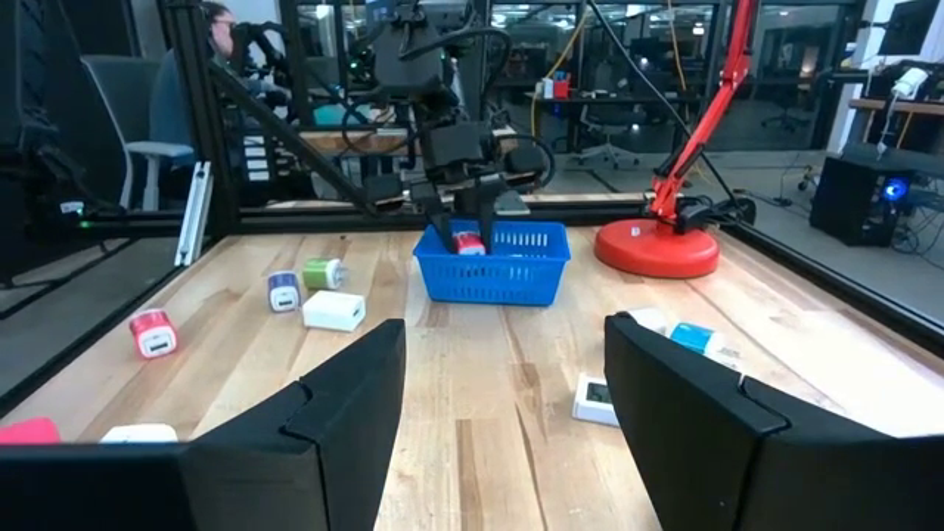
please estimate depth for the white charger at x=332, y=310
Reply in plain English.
It's 0.441 metres away.
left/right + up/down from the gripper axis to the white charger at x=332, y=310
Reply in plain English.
Go 0.137 metres left and 0.141 metres down.
